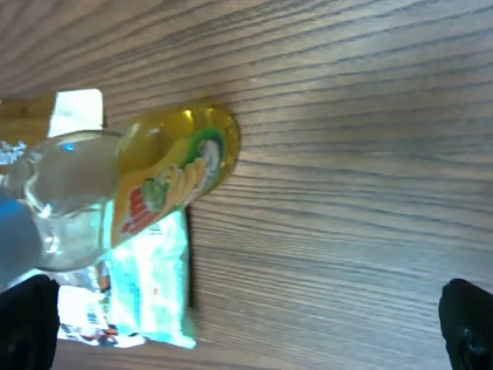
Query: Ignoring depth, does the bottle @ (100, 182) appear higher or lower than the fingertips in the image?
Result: Higher
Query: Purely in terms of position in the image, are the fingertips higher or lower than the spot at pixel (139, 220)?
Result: Lower
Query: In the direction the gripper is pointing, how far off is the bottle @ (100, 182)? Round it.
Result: 0.06 metres
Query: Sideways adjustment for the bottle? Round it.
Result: Left by 0.06 metres
